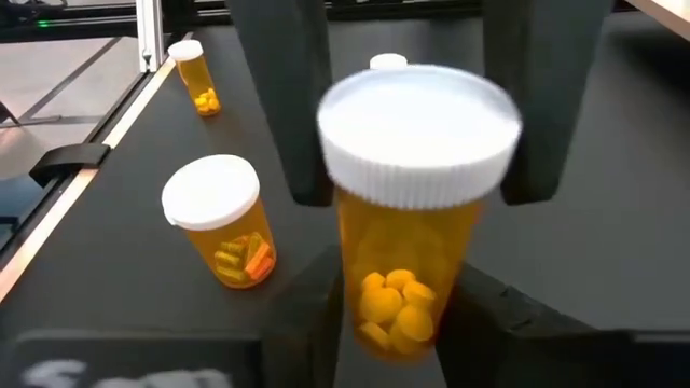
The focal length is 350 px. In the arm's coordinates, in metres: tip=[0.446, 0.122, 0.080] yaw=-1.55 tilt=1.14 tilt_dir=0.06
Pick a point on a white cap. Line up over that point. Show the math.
White cap: at (421, 125)
Going straight down, the gripper lands at: (383, 357)
Gap right in the image ≈ 0.006 m
Gap up in the image ≈ -0.023 m (measured parallel to the ground, though from here the point appears above the landing spot)
Image right, in the arm's axes = (cos(yaw), sin(yaw)) = (cos(-1.55), sin(-1.55)) = (0.021, -1.000)
Image up, in the arm's axes = (-sin(yaw), cos(yaw)) = (1.000, 0.021)
Move = gap right * image right + gap up * image up = 0.006 * (0.021, -1.000) + (-0.023) * (1.000, 0.021) = (-0.023, -0.006) m
Target = tip + move = (0.446, 0.122) + (-0.023, -0.006) = (0.423, 0.116) m
Length of the move = sqrt((-0.023)^2 + (-0.006)^2) = 0.024 m
Lined up before moving (within 0.02 m)? 0.024 >= 0.02, so no
